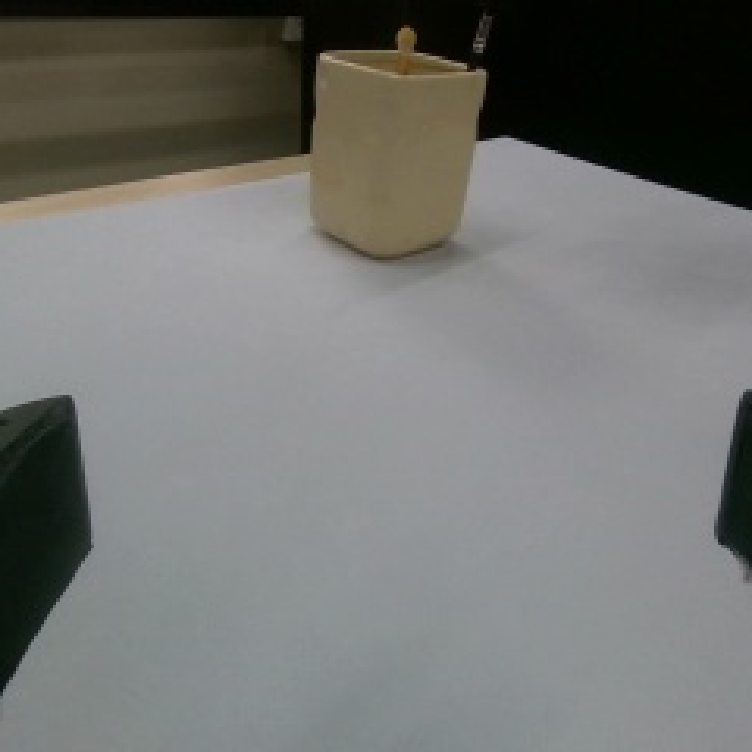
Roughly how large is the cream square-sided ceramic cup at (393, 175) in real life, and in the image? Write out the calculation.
Physical span ≈ 10.4 cm
Edges: (387, 256), (401, 75)
Apparent span = √((401 - 387)² + (256 - 75)²) = 182 px
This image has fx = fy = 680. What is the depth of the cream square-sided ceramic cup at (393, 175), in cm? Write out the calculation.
Distance = focal length · physical span / apparent span = 680 · 10.4 / 182 = 38.9 cm
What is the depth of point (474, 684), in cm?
18.7
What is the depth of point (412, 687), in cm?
18.4
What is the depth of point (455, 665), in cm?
19.1
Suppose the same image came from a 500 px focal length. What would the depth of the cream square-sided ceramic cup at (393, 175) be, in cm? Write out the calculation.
Distance = focal length · physical span / apparent span = 500 · 10.4 / 182 = 28.6 cm
